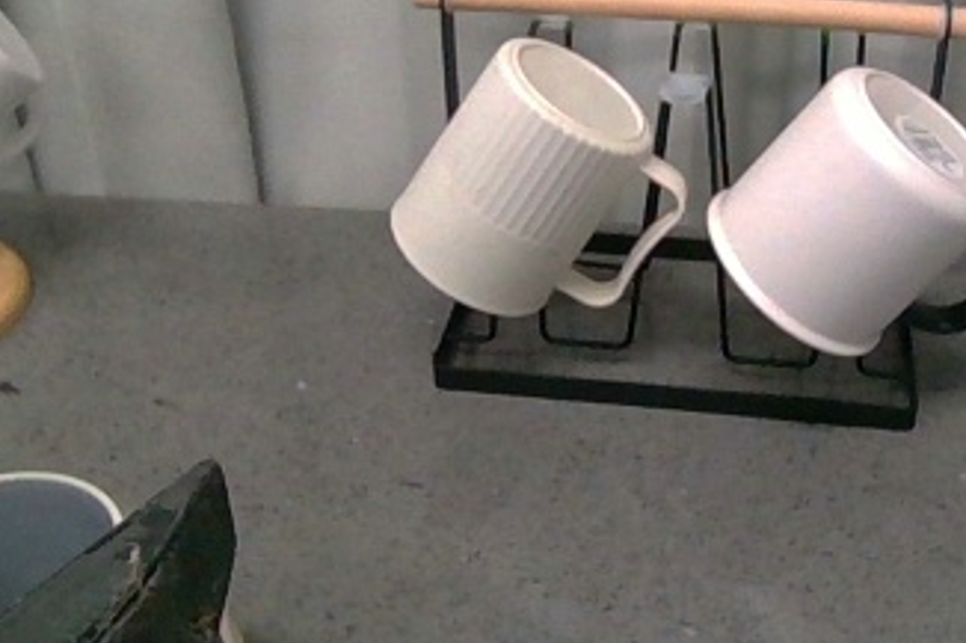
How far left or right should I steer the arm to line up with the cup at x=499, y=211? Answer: left: 0.050 m
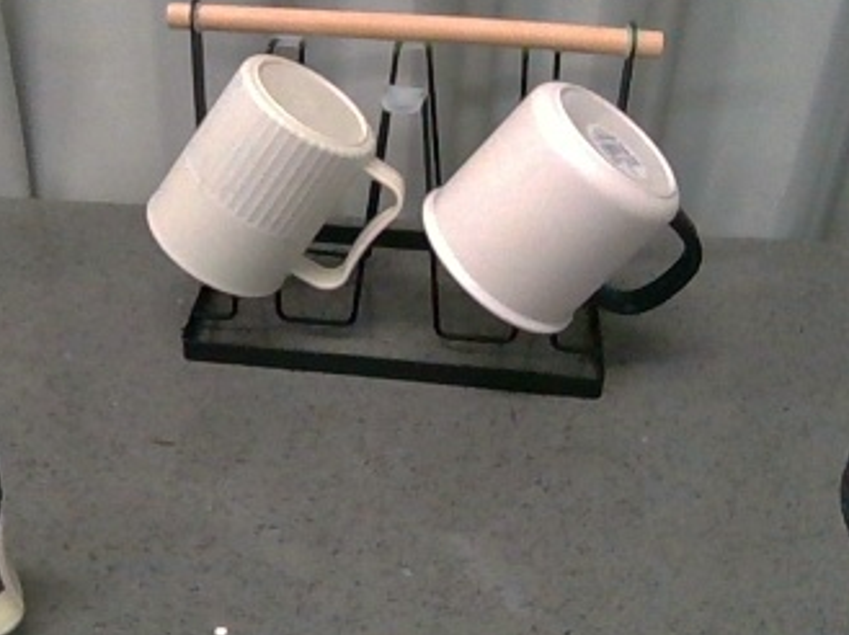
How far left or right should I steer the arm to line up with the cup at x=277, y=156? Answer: left: 0.027 m
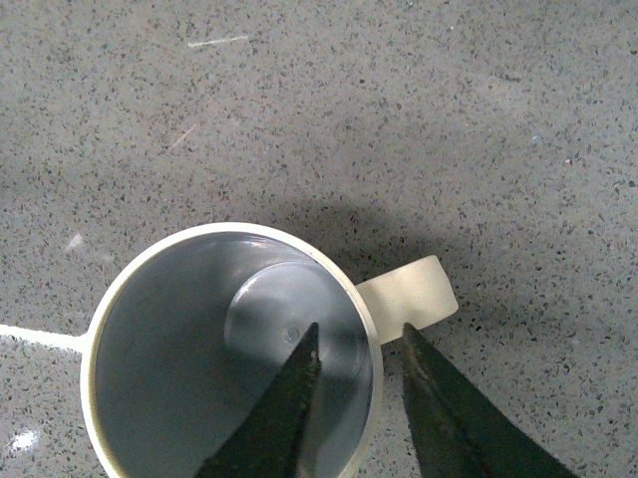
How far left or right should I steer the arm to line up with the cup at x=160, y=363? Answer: left: 0.062 m
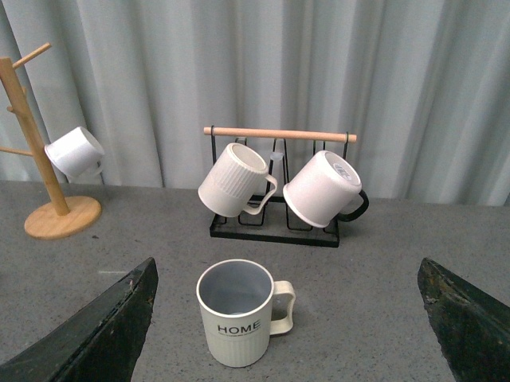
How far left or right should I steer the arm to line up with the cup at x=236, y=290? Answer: left: 0.033 m
